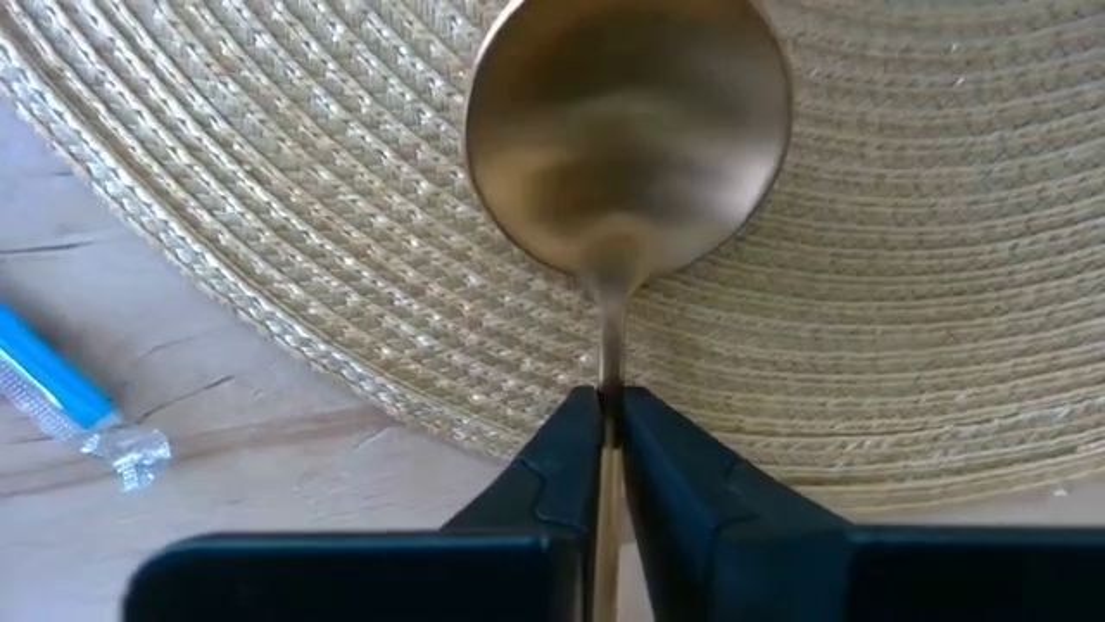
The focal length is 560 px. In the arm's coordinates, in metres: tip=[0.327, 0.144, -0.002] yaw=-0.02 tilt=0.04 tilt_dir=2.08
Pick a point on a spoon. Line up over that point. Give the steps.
Spoon: pixel (627, 120)
Spot straight below the gripper: (614, 382)
Gap right in the image: about 0.000 m
Gap up in the image: about 0.053 m
Image right, in the arm's axes = (cos(yaw), sin(yaw)) = (cos(-0.02), sin(-0.02)) = (1.000, -0.020)
Image up, in the arm's axes = (-sin(yaw), cos(yaw)) = (0.020, 1.000)
Move = gap right * image right + gap up * image up = 0.000 * (1.000, -0.020) + 0.053 * (0.020, 1.000) = (0.001, 0.053) m
New position = tip + move = (0.327, 0.144) + (0.001, 0.053) = (0.328, 0.197) m
Distance to move = sqrt(0.001^2 + 0.053^2) = 0.053 m
Lined up before moving (within 0.02 m)? 0.053 >= 0.02, so no
